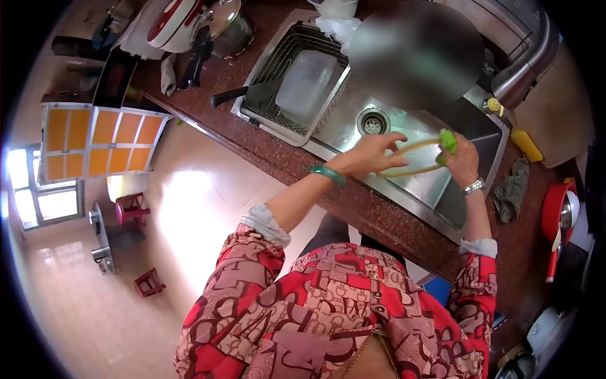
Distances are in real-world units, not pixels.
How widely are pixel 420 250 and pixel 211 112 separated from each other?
27.74 inches

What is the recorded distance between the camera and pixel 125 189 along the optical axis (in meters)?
1.591

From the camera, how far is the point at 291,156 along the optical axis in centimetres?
46.6

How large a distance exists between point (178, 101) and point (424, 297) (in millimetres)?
907

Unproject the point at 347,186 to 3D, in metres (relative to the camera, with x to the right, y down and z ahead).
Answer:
(0.099, -0.005, 0.437)

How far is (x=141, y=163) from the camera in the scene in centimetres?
154.4

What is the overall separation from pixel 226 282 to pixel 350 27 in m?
0.508

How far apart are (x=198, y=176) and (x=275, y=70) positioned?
138.2 centimetres

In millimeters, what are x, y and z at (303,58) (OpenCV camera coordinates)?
(-1, -360, 448)

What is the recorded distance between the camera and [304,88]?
1.509 feet

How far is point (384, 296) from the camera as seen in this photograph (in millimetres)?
213

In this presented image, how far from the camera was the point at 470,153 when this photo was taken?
254mm

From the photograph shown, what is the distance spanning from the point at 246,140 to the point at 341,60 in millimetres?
360

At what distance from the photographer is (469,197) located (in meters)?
0.262

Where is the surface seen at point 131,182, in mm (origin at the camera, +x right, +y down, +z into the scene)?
(-2050, -80, 1627)

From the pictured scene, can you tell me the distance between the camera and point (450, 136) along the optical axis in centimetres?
28.4

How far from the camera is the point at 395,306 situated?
0.193m

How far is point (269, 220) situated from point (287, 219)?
4.8cm
